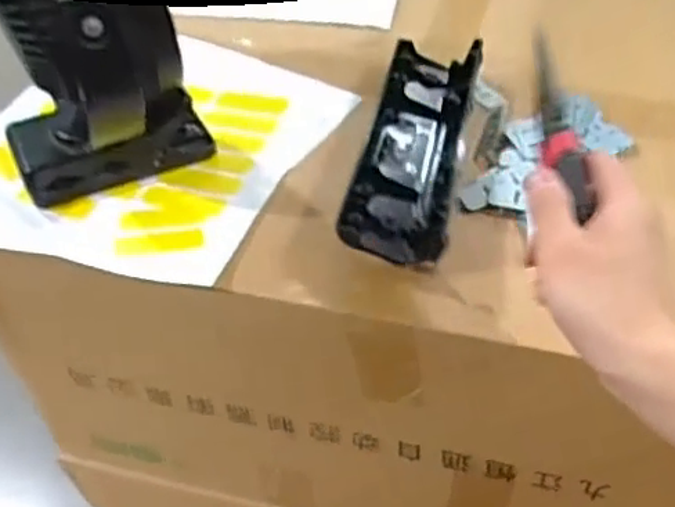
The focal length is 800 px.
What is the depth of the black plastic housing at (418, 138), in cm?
58.3
